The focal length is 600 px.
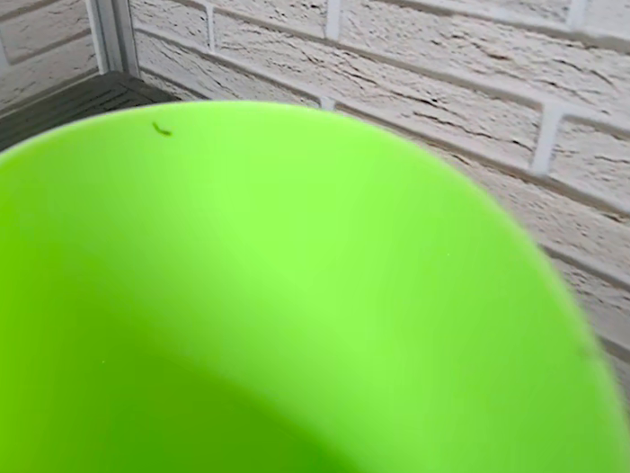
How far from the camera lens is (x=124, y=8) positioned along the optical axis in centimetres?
65.6

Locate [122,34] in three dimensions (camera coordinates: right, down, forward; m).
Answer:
(-0.229, -0.223, 0.669)

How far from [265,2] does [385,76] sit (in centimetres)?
13.4

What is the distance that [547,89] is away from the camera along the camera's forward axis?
0.408 metres

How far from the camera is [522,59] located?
1.340ft

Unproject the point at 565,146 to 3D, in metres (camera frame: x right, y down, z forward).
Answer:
(0.158, -0.057, 0.418)

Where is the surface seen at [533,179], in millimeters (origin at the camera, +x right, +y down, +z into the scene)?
(145, -39, 442)

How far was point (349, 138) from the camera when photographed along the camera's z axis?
0.092 metres

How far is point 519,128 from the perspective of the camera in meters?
0.432

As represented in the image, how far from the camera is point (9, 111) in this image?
24.33 inches

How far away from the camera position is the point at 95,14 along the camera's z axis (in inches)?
25.54

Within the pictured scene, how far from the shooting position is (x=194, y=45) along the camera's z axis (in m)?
0.617

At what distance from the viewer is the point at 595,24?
371 mm
